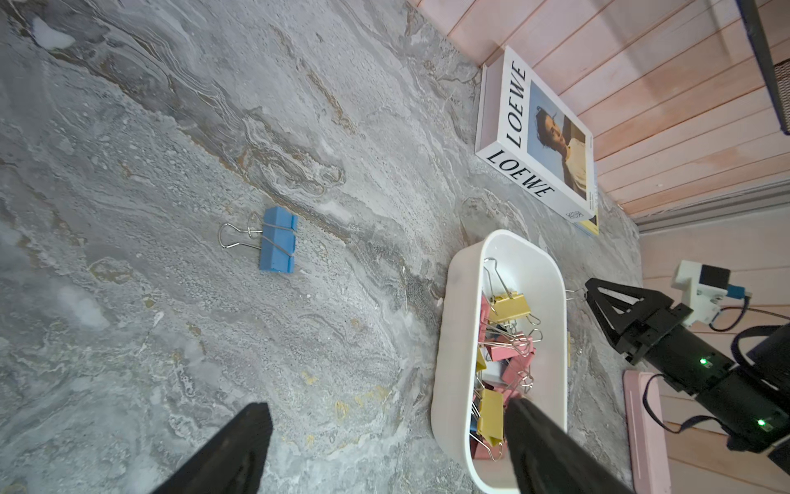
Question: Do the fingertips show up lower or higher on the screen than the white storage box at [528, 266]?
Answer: Lower

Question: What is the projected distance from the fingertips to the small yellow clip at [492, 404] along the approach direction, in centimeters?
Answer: 13.9 centimeters

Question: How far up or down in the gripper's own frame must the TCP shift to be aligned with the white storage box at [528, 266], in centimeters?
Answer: Down: 9.0 centimeters

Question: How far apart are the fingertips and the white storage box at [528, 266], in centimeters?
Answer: 32.5 centimeters

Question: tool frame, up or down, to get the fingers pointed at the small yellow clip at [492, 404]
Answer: Down

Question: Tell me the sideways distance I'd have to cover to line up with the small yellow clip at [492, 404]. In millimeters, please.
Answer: Right: 115 millimeters

